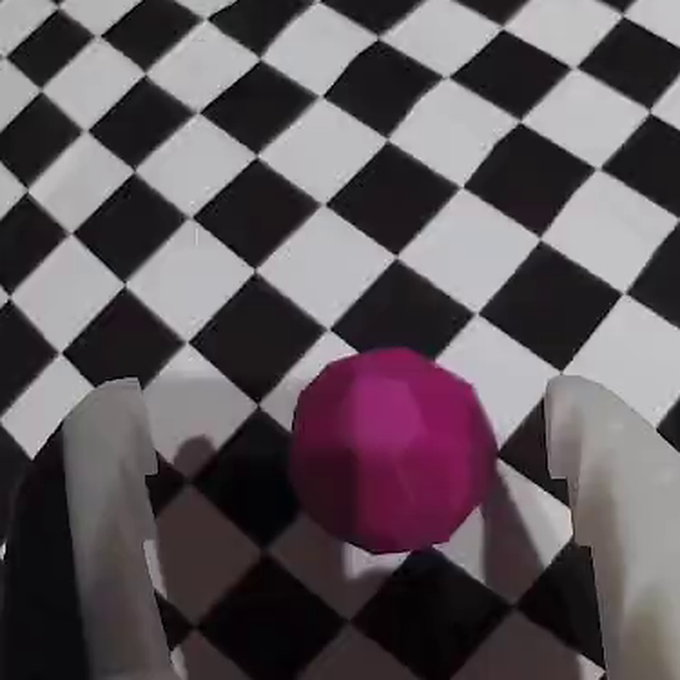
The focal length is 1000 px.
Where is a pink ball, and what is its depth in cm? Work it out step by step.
Position in the image: (394, 445)
Opposite edges: (292, 450), (494, 450)
Size in the image = 494 - 292 = 202 px
Real size ≈ 3.2 cm
Depth = focal length · real size / size in the image = 1000 · 3.2 / 202 = 15.8 cm
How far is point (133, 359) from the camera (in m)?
0.19
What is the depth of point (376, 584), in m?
0.17
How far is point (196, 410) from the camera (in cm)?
18.4
